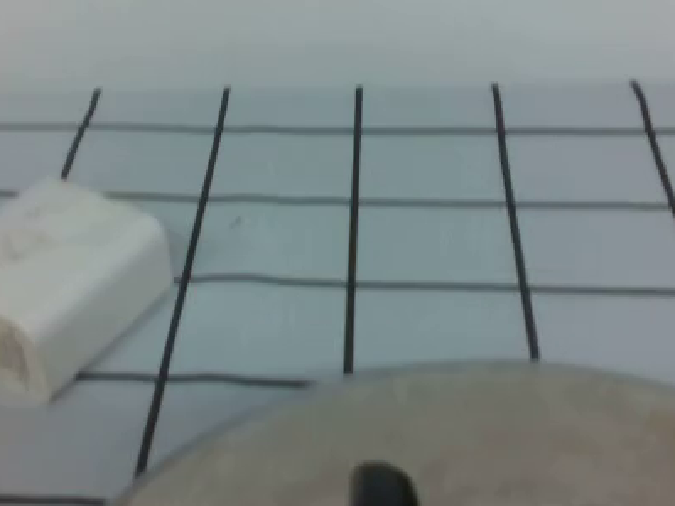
Operator: Which of the two, the spot at pixel (21, 387) or the spot at pixel (88, 95), is further from the camera?
Robot: Probably the spot at pixel (88, 95).
Operator: Depth estimate for the spot at pixel (318, 46), please. [cm]
Robot: Estimated at 40.0 cm.
Operator: How far off is the spot at pixel (579, 167) from whoever took this picture in cm?
Robot: That's 36.9 cm.
Operator: Which is farther out, the spot at pixel (535, 125) or the spot at pixel (154, 258)?
Robot: That's the spot at pixel (535, 125).
Operator: Is the spot at pixel (230, 203) in excess of 20 cm from the lens? (Y/N)
Robot: Y
Operator: What's the spatial distance between the spot at pixel (88, 95) and the spot at pixel (579, 167) in cm?
Robot: Somewhere around 19.3 cm.
